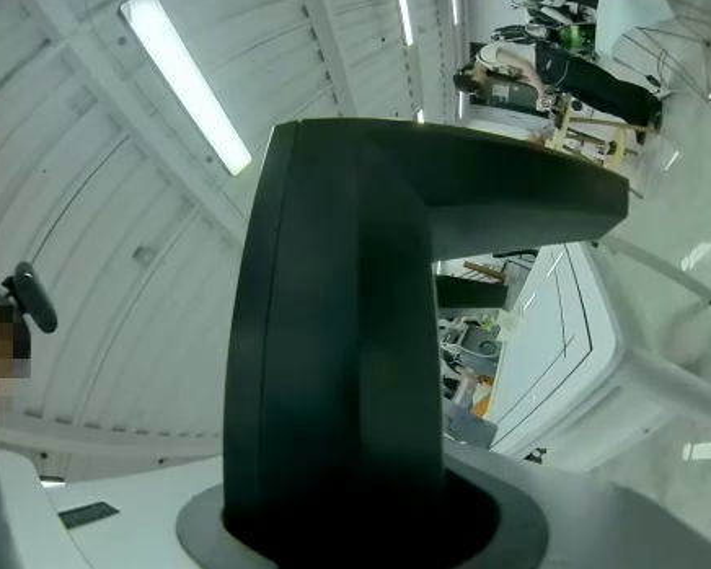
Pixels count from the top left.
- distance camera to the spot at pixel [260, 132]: 192 centimetres.
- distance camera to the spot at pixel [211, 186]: 172 centimetres.
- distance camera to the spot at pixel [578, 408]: 29 centimetres.
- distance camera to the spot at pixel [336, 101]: 251 centimetres.
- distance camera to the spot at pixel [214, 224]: 184 centimetres.
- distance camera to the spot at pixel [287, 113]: 207 centimetres.
